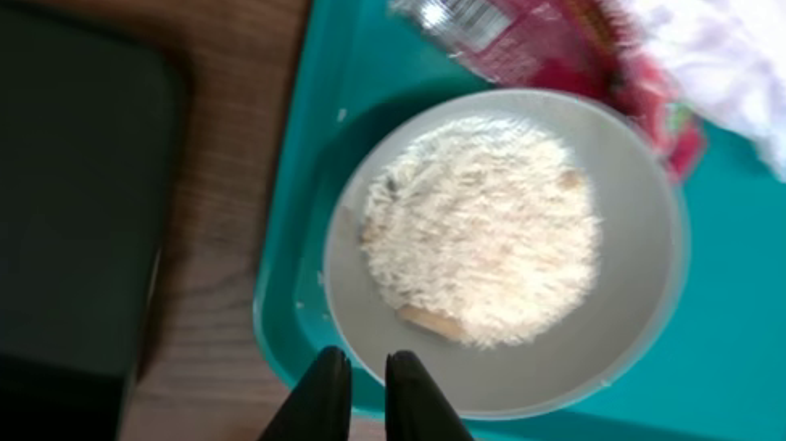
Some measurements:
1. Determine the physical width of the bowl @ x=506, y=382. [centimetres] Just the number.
12.7
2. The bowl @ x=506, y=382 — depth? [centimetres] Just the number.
20.7
